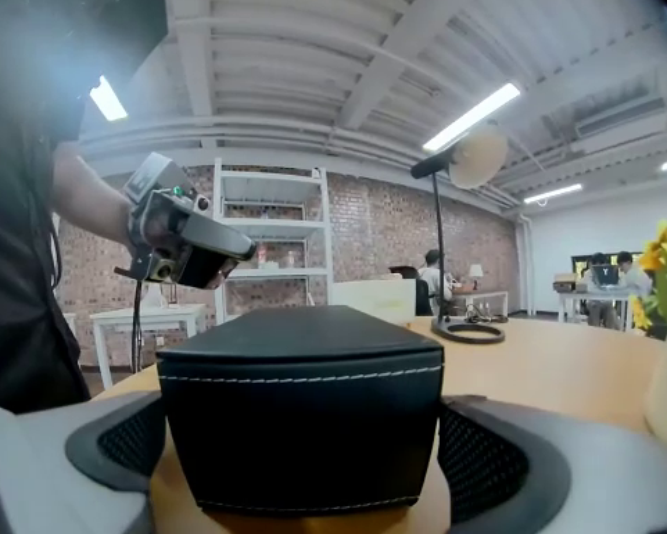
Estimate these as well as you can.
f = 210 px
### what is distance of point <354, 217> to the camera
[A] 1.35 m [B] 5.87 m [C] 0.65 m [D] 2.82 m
D

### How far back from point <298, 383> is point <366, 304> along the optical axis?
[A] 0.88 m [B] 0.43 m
B

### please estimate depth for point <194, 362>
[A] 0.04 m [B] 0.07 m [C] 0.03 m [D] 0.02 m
B

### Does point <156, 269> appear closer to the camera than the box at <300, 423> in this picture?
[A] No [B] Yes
A

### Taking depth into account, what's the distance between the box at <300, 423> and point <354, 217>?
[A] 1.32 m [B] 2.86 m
B

